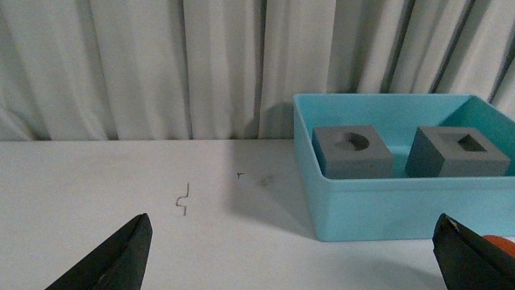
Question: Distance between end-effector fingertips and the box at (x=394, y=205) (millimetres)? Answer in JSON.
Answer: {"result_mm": 341}

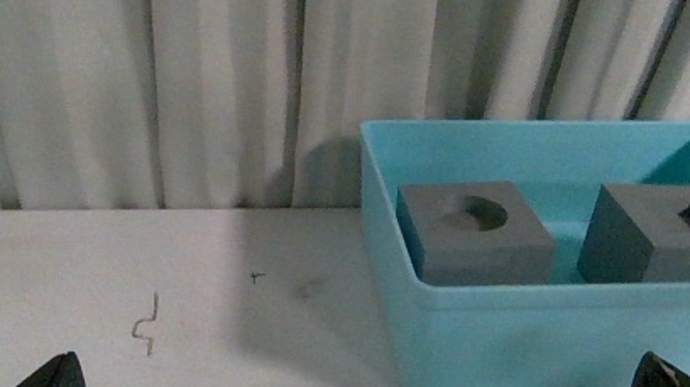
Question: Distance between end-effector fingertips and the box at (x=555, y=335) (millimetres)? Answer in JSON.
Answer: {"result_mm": 339}

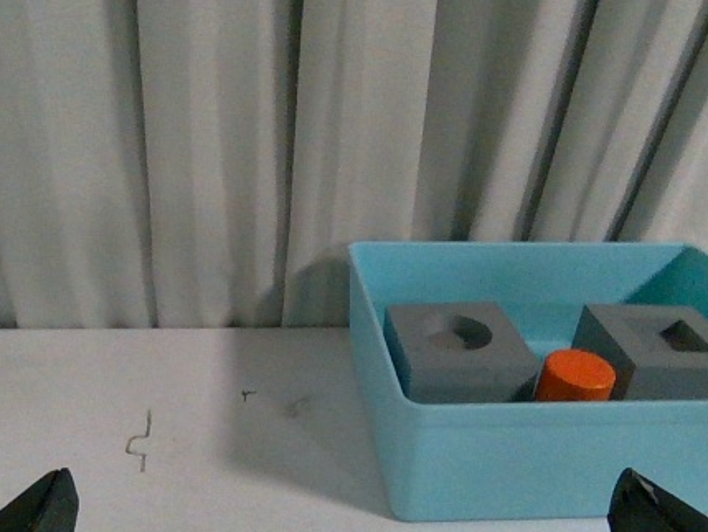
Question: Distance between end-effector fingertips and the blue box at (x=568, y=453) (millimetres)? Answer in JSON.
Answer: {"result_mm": 352}

